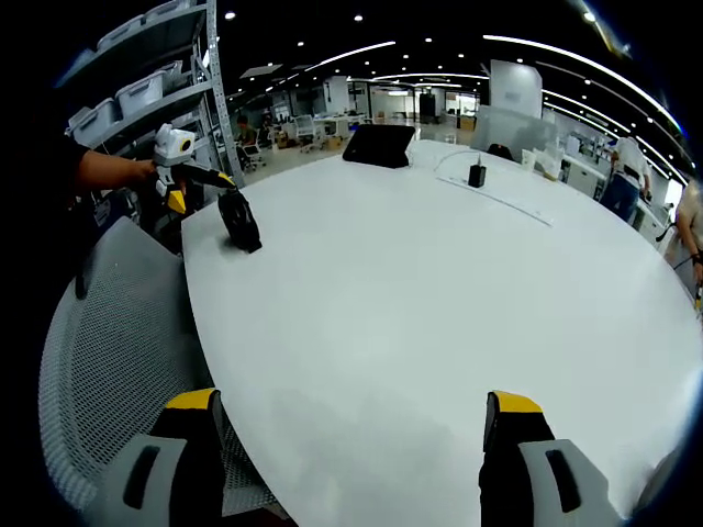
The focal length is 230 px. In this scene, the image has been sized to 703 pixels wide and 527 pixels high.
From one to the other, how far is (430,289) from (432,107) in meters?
6.025

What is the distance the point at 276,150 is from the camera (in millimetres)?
4075

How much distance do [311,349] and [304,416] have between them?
6.4 centimetres

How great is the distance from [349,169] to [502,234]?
41.7 centimetres

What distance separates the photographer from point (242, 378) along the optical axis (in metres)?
0.184

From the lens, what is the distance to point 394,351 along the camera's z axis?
19.6 centimetres

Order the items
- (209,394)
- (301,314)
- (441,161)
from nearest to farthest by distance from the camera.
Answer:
1. (209,394)
2. (301,314)
3. (441,161)

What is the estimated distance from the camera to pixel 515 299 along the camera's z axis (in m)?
0.219

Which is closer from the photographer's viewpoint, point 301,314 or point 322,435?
point 322,435

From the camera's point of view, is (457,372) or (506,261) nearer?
(457,372)

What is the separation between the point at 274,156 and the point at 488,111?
13.016ft

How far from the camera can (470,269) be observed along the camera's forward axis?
0.852ft

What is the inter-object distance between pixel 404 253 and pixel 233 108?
6135 mm

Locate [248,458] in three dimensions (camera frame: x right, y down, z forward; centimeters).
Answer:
(-8.5, 14.7, 13.2)

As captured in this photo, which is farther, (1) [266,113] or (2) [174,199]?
(1) [266,113]

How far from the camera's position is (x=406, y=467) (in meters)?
0.122

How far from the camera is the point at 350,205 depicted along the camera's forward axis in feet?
1.320

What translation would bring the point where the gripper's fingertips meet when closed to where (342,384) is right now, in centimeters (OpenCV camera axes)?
(-1.3, 2.7, 5.2)

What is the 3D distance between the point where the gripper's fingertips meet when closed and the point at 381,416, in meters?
0.056

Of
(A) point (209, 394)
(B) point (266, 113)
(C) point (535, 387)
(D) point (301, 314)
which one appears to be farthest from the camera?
(B) point (266, 113)

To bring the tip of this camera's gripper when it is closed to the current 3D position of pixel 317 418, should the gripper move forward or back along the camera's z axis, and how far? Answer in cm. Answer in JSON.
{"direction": "forward", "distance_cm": 3.1}

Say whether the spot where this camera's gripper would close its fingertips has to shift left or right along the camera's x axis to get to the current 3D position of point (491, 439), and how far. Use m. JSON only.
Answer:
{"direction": "right", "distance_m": 0.055}

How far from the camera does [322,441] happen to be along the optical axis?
0.467 ft

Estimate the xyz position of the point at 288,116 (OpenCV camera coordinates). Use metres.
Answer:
(-1.572, -3.871, 4.479)

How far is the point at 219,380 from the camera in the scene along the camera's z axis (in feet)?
0.597

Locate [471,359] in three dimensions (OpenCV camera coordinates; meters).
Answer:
(0.105, 0.073, 0.179)

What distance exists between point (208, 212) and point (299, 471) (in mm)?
615
